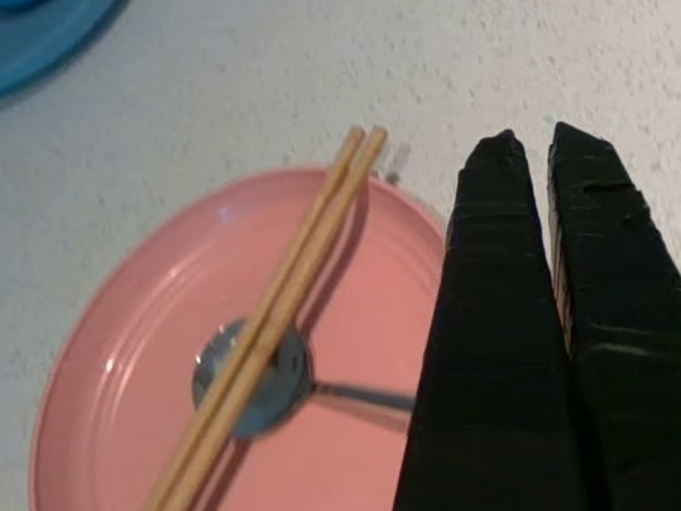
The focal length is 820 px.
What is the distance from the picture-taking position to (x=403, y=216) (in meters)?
0.352

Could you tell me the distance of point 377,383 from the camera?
0.336 m

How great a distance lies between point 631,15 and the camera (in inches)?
13.82

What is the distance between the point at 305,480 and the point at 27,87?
36.1 centimetres

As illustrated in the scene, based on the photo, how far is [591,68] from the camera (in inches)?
13.71

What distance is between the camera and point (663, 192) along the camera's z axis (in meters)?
0.305

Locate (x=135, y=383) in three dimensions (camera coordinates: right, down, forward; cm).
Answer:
(-9.0, 5.7, 39.1)

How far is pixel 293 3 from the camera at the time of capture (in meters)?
0.468

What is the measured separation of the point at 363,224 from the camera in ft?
1.217

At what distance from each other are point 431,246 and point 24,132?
314 millimetres

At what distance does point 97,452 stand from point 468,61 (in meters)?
0.241

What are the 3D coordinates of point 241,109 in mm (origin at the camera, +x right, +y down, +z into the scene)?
(-52, -79, 447)

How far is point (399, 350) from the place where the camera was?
337 mm

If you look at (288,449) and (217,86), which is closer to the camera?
(288,449)

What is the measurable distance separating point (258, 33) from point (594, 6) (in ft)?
0.643

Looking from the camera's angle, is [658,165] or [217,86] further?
[217,86]

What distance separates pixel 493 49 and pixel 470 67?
0.55 inches

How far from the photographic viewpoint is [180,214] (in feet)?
1.304

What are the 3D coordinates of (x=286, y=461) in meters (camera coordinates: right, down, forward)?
(-0.020, 0.081, 0.340)

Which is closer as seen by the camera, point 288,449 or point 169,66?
point 288,449

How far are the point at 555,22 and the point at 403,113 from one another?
3.31 inches
